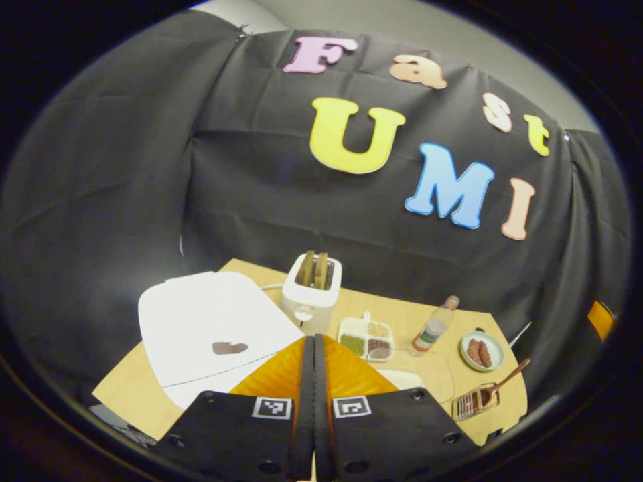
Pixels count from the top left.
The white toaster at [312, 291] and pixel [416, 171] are 62.4 centimetres apart.
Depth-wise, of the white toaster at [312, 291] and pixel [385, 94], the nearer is the white toaster at [312, 291].
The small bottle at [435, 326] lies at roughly 47.3 centimetres from the camera.
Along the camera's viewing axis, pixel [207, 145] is 74.8 centimetres out.
